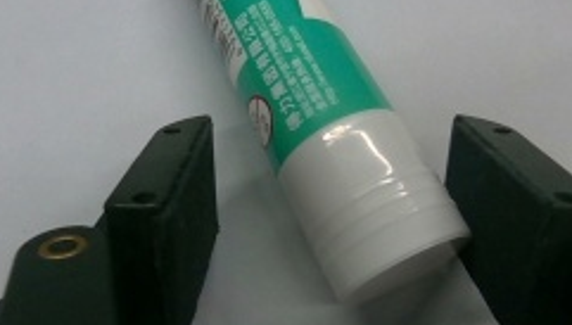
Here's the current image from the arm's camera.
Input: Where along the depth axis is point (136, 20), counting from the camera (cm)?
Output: 13.2 centimeters.
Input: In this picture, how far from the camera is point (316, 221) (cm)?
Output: 9.0 centimeters.
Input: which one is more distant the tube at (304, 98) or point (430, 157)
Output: Point (430, 157).
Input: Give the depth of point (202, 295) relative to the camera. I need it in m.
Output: 0.100 meters.
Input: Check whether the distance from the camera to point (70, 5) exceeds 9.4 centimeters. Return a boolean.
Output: True
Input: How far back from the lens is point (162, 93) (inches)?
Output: 4.8 inches.
